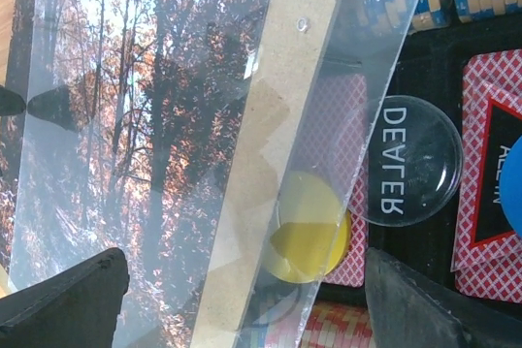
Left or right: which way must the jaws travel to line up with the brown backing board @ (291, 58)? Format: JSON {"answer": "right"}
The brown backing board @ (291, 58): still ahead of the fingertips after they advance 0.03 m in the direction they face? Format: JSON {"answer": true}
